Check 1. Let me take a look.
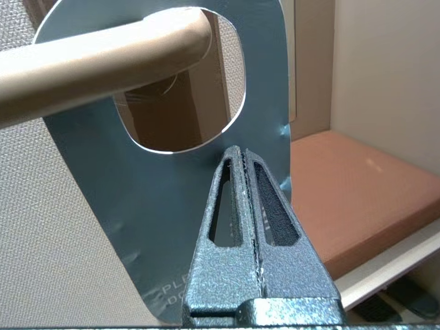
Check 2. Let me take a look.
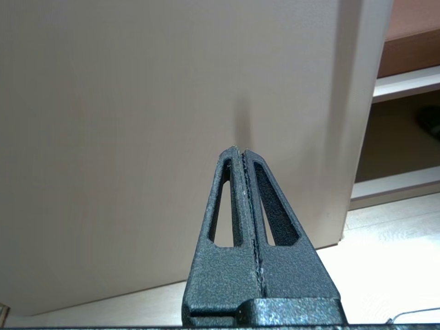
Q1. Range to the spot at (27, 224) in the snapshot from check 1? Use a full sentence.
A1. Relative to the camera, the spot at (27, 224) in the snapshot from check 1 sits at a depth of 15.7 cm.

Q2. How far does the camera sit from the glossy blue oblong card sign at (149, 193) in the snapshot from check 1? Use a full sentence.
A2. Looking through the camera, the glossy blue oblong card sign at (149, 193) in the snapshot from check 1 is about 11.4 cm away.

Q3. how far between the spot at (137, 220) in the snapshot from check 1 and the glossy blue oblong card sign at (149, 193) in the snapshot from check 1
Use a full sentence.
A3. The distance of the spot at (137, 220) in the snapshot from check 1 from the glossy blue oblong card sign at (149, 193) in the snapshot from check 1 is about 1.4 cm.

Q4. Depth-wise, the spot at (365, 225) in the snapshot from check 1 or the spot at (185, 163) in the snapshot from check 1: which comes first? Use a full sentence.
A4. Out of the spot at (365, 225) in the snapshot from check 1 and the spot at (185, 163) in the snapshot from check 1, closest to the camera is the spot at (185, 163) in the snapshot from check 1.

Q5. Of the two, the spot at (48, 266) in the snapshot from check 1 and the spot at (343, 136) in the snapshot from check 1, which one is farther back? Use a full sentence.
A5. Depth comparison of the spot at (48, 266) in the snapshot from check 1 and the spot at (343, 136) in the snapshot from check 1: the farther is the spot at (343, 136) in the snapshot from check 1.

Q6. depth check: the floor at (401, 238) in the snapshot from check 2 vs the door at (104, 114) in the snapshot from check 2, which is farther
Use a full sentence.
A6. For the floor at (401, 238) in the snapshot from check 2 versus the door at (104, 114) in the snapshot from check 2, the deeper object is the floor.

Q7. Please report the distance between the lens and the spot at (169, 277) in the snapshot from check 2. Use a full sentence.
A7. From the lens, the spot at (169, 277) in the snapshot from check 2 is about 79.7 cm away.

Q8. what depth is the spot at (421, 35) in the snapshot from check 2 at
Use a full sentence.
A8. The range from the camera to the spot at (421, 35) in the snapshot from check 2 is 58.4 cm.

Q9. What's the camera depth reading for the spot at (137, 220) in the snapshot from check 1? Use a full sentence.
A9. Seen from the camera, the spot at (137, 220) in the snapshot from check 1 lies at a depth of 11.8 cm.

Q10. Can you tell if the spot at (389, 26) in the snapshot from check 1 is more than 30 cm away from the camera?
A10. yep

